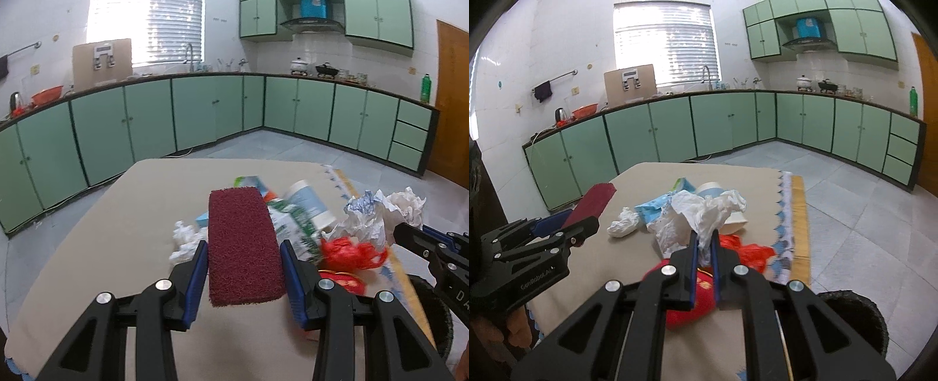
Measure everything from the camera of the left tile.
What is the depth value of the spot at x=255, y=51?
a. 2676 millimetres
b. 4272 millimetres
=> a
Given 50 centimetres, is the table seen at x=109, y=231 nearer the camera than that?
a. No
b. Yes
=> b
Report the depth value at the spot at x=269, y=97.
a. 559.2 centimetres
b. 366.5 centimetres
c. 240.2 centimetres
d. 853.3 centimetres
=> c
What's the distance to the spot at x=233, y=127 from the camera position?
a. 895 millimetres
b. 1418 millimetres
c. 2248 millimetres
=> c
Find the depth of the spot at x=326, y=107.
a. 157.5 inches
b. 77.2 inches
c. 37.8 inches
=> b
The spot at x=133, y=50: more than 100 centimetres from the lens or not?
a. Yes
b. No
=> a
